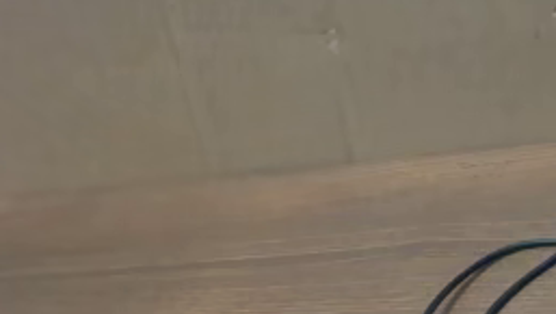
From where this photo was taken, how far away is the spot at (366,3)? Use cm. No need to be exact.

approximately 60 centimetres

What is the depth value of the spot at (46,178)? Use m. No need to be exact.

approximately 0.78 metres

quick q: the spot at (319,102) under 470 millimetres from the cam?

no

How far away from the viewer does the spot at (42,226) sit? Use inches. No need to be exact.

approximately 27 inches

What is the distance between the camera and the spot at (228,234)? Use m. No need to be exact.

approximately 0.58 metres

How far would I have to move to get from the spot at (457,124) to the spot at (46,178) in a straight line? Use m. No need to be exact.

approximately 0.44 metres

